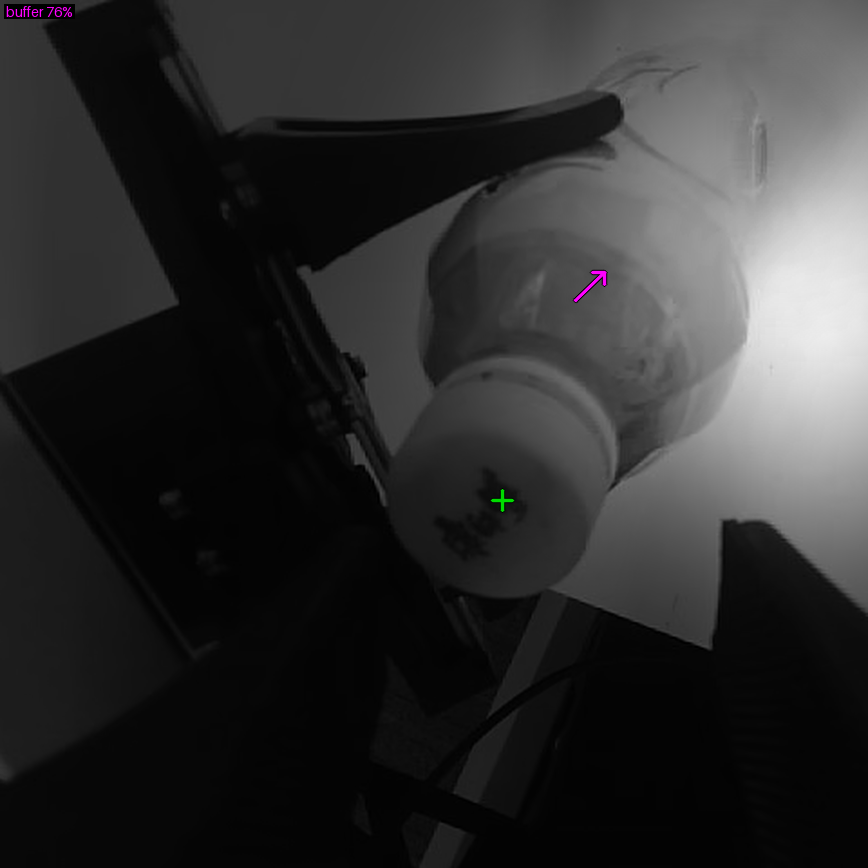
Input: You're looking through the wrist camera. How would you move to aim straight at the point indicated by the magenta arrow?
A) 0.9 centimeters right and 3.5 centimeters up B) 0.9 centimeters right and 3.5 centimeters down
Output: A
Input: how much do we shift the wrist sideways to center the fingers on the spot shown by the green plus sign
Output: 0.6 centimeters left
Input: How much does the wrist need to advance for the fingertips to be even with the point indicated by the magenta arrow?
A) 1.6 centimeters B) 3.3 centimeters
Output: B
